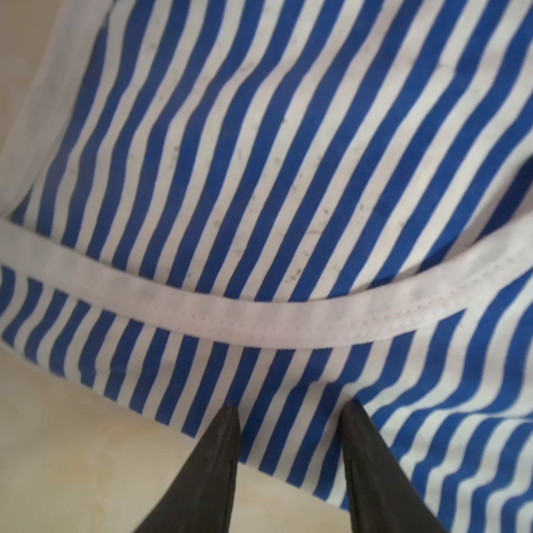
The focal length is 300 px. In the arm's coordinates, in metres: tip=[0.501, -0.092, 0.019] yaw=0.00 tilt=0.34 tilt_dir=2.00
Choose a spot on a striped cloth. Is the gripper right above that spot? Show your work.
Striped cloth: at (284, 219)
Going straight down, the gripper lands at: (284, 426)
Gap right in the image ≈ 0.000 m
Gap up in the image ≈ 0.062 m
Image right, in the arm's axes = (cos(yaw), sin(yaw)) = (cos(0.00), sin(0.00)) = (1.000, 0.000)
Image up, in the arm's axes = (-sin(yaw), cos(yaw)) = (0.000, 1.000)
Move = gap right × image right + gap up × image up = 0.000 × (1.000, 0.000) + 0.062 × (0.000, 1.000) = (0.000, 0.062) m
New position = tip + move = (0.501, -0.092) + (0.000, 0.062) = (0.501, -0.030) m
Distance to move = √(0.000² + 0.062²) = 0.062 m
Lined up (within 0.02 m)? 0.062 ≥ 0.02, so no
